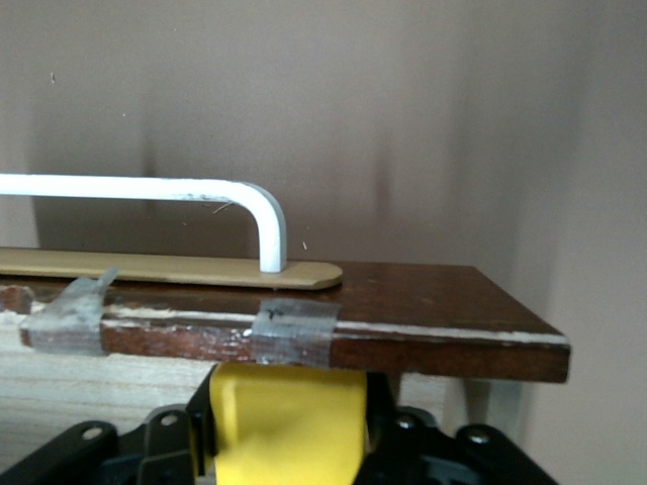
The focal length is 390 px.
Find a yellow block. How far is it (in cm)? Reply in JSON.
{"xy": [290, 423], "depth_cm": 12.4}
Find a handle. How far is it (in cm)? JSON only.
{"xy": [246, 194], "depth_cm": 12.9}
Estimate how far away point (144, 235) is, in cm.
29.9
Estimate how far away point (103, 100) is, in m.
0.278
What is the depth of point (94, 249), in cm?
30.6
